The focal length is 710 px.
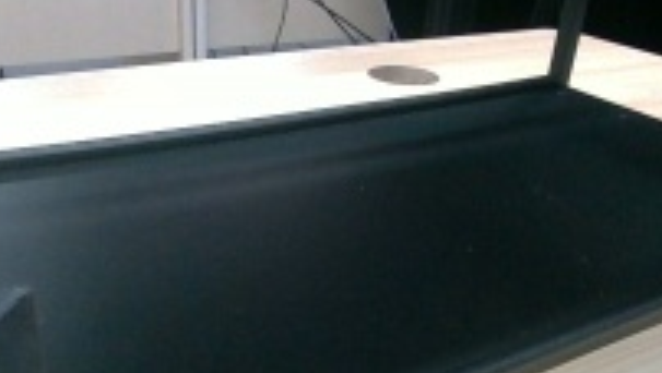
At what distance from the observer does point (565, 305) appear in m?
0.201

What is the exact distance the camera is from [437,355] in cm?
17.7

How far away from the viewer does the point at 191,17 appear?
1.491 meters

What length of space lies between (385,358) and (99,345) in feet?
0.230

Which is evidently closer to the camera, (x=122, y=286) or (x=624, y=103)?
(x=122, y=286)

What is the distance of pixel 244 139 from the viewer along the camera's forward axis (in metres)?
0.305

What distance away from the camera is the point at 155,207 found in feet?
0.794

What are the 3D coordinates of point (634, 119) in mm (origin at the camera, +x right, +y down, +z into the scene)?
(154, -33, 366)

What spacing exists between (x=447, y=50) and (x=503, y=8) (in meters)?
0.966

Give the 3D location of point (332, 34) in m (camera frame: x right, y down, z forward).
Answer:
(0.003, -0.350, 1.694)

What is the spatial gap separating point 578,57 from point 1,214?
41.6cm

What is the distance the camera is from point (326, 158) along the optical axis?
0.957 ft

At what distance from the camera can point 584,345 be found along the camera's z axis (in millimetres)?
186

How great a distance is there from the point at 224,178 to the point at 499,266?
107 millimetres

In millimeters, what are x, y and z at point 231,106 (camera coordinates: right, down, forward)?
(-51, -40, 369)

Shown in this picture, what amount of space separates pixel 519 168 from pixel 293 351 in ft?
0.515

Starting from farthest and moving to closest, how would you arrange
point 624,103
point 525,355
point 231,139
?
point 624,103 → point 231,139 → point 525,355

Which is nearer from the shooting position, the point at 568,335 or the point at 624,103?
the point at 568,335

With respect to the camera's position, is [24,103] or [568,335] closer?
[568,335]

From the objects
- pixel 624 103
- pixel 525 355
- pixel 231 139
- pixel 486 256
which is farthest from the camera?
pixel 624 103

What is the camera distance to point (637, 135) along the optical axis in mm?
345

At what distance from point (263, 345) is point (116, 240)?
0.070 meters

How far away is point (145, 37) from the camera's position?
1474 millimetres
